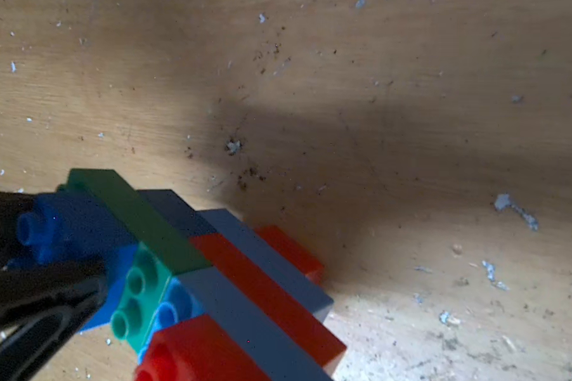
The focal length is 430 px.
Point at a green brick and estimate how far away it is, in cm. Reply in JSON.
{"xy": [148, 278], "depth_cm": 12.6}
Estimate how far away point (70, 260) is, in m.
0.123
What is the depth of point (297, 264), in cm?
17.8
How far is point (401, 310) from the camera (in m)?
0.171
